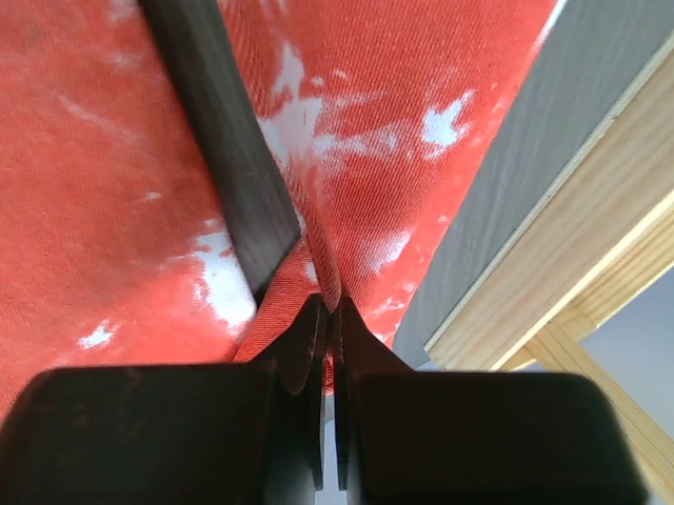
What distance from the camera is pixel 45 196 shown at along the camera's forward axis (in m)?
0.107

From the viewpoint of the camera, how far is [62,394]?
1.30 inches

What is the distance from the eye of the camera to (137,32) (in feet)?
0.298

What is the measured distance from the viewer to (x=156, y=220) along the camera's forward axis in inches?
5.09

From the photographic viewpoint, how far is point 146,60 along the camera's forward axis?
96 millimetres

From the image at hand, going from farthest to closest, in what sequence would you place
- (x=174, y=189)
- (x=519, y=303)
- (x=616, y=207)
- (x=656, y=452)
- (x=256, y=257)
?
(x=656, y=452)
(x=519, y=303)
(x=616, y=207)
(x=256, y=257)
(x=174, y=189)

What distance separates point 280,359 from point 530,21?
0.461 ft

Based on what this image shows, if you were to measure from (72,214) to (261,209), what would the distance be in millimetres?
58

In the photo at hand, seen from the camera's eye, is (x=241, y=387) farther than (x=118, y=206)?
No

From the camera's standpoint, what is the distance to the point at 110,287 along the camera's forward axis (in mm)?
138

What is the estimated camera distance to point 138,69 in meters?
0.097

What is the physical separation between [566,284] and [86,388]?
27.0cm

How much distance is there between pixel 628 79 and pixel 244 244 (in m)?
0.205

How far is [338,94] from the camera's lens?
13.1 cm

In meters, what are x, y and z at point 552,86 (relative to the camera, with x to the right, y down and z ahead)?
(0.093, -0.072, 0.178)

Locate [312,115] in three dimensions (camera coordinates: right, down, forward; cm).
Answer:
(-0.8, -4.4, 13.3)

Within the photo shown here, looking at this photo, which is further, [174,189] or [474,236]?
[474,236]
